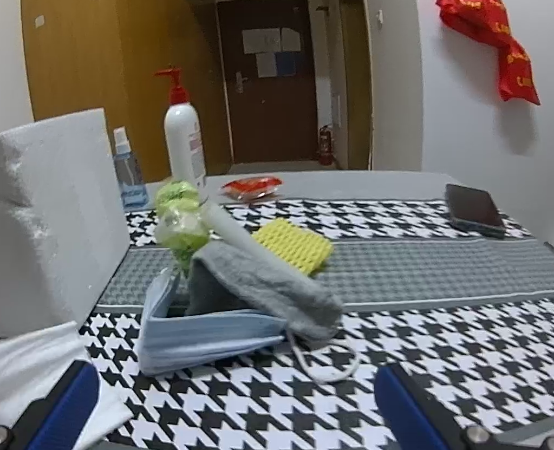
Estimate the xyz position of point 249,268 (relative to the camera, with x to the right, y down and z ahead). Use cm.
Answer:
(-1.8, 2.8, 21.2)

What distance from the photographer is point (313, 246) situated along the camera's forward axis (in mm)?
291

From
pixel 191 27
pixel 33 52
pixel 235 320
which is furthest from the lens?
pixel 191 27

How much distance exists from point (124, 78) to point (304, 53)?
2769mm

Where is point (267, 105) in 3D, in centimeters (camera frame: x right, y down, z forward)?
(-8.0, -142.2, 378.2)

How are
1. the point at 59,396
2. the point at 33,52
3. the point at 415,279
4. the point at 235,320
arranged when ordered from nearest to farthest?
the point at 59,396 → the point at 235,320 → the point at 415,279 → the point at 33,52

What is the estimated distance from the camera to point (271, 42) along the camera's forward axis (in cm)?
346.9

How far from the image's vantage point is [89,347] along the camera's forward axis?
20.3cm

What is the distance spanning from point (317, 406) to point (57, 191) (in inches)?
9.00

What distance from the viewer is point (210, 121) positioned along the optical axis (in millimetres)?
3032

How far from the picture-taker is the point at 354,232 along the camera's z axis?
0.36m

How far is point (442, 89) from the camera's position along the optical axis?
1.19m

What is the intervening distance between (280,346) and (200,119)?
271.0 cm

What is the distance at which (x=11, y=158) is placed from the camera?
155 millimetres

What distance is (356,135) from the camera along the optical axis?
279.6 cm

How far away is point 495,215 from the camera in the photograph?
1.239 ft

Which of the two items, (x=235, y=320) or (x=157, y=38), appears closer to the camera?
(x=235, y=320)

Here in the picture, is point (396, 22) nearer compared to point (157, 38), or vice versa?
point (396, 22)

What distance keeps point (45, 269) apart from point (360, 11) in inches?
113.72

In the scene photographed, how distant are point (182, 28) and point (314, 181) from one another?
7.347 feet

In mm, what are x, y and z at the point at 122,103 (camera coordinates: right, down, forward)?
(-693, -588, 1356)

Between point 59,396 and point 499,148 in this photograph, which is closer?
point 59,396

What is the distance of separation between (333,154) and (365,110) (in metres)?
1.11
